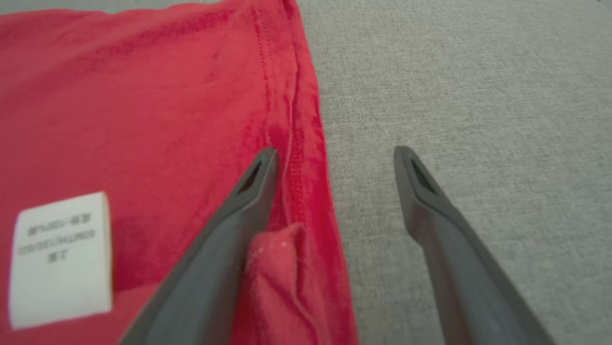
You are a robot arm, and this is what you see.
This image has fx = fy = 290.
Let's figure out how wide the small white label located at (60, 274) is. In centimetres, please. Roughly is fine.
I'd estimate 3 cm.
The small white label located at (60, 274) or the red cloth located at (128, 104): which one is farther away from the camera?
The red cloth is the farther one.
